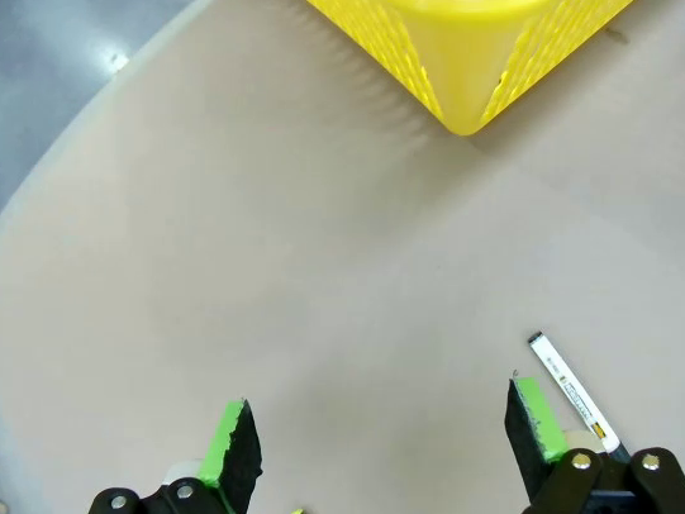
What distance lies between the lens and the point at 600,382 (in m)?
0.235

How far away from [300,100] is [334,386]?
0.614 feet

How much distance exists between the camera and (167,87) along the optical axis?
32.5cm

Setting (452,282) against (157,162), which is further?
(157,162)

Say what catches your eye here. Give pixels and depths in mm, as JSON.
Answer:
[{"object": "marker", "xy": [569, 389], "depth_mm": 238}]

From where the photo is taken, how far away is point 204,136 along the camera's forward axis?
31.1 cm

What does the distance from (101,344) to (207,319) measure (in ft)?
0.328

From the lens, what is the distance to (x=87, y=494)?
308 mm

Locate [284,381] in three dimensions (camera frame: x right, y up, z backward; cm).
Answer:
(-3.7, -7.8, -27.9)

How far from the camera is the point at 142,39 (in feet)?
4.927

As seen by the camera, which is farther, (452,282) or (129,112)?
(129,112)

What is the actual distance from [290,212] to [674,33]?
0.308 meters

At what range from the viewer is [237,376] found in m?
0.286

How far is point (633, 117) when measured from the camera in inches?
9.62

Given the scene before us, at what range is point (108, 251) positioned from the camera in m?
0.322

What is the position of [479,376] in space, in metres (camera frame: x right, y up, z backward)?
(0.079, -0.069, -0.252)

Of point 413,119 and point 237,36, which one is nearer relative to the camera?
point 413,119

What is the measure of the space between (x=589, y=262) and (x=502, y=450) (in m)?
0.122
